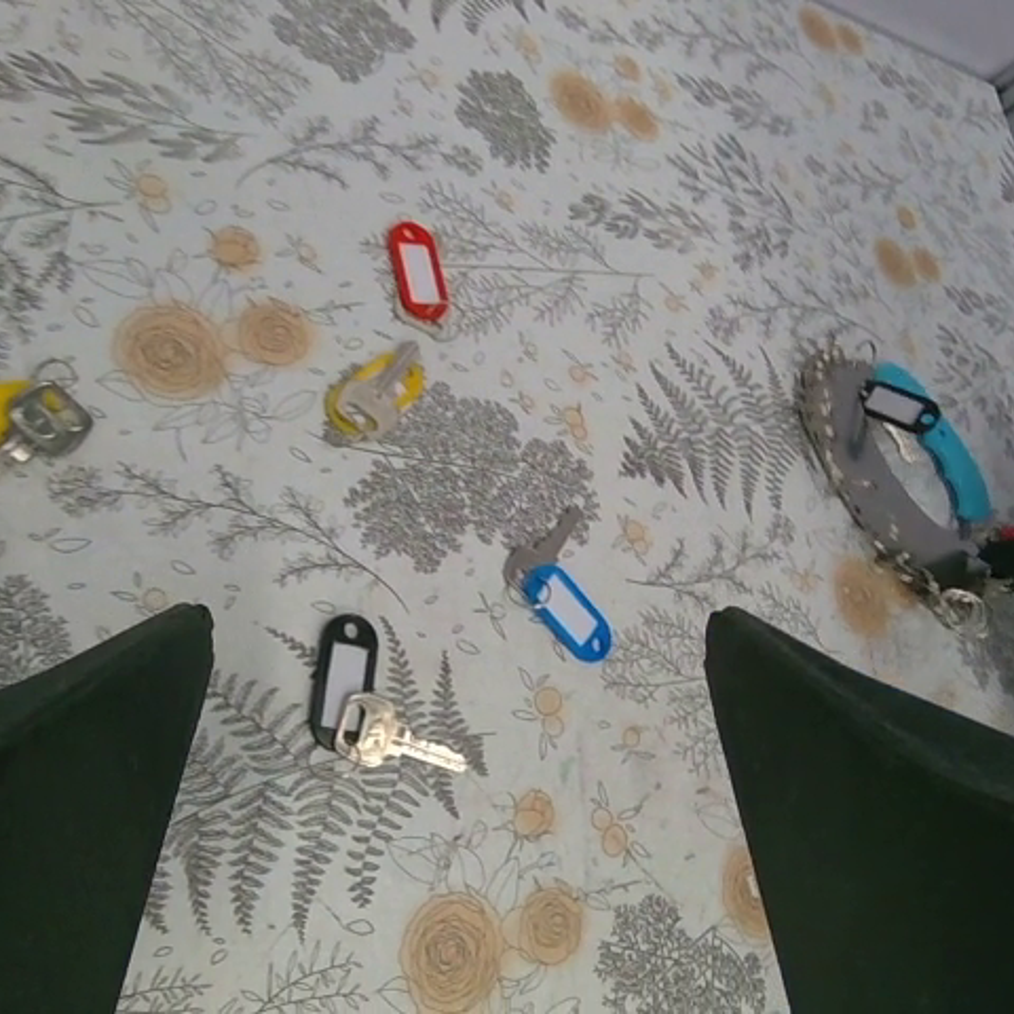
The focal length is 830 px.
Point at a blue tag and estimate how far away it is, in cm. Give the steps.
Position in the image: (556, 596)
Endpoints: (531, 571), (605, 655)
Size in pixels = √((605 − 531)² + (655 − 571)²) = 112 px
Real size ≈ 4.9 cm
Distance from the camera = focal length × real size / size in pixels = 830 × 4.9 / 112 = 36.3 cm
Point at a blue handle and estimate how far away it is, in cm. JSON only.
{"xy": [955, 463], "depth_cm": 50.9}
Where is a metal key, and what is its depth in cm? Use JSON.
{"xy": [49, 423], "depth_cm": 27.1}
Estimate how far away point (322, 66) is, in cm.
37.6
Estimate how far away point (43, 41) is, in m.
0.315
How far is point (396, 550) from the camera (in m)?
0.320
